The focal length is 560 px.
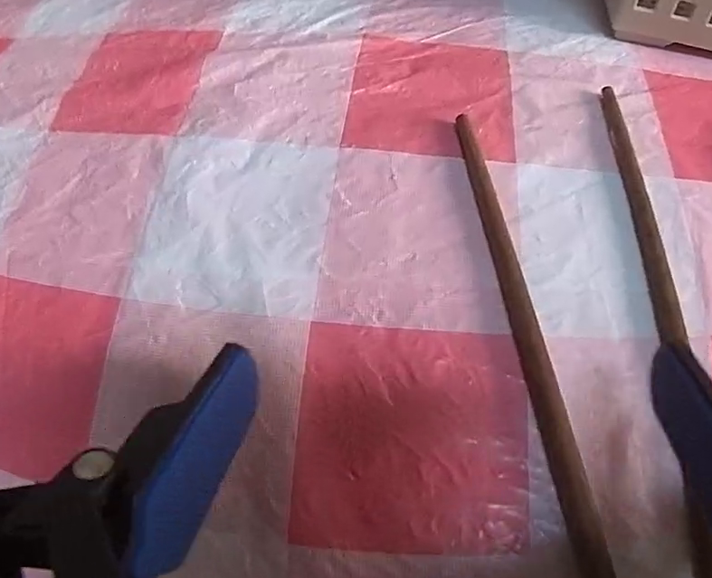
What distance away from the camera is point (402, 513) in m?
0.12

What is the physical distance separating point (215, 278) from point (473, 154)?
0.283 ft

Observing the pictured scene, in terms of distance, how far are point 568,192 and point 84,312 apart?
150 millimetres

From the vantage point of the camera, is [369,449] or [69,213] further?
[69,213]

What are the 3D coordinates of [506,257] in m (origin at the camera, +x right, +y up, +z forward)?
(0.041, 0.008, 0.151)

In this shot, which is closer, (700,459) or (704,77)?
(700,459)

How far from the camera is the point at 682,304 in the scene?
144 mm

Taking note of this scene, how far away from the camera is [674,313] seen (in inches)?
5.48

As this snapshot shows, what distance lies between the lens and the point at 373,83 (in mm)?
185

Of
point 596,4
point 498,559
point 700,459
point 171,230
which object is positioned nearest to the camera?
point 700,459

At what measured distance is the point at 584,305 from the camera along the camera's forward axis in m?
0.14

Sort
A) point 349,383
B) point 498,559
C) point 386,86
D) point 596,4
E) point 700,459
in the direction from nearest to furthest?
point 700,459 < point 498,559 < point 349,383 < point 386,86 < point 596,4

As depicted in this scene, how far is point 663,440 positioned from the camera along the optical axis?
0.13 metres

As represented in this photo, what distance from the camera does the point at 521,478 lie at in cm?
12.6

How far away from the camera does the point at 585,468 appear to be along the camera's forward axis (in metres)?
0.13

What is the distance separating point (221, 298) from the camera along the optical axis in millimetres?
150

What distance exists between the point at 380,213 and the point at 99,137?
0.343 ft

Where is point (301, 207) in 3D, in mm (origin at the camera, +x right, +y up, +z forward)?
(-16, 23, 163)

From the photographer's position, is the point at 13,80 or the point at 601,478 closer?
the point at 601,478

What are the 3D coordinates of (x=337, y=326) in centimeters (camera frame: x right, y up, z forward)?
(-0.5, -1.0, 14.6)

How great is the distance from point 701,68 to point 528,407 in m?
0.17

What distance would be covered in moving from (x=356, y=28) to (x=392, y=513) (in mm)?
170

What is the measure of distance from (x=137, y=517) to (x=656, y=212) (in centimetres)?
16.3
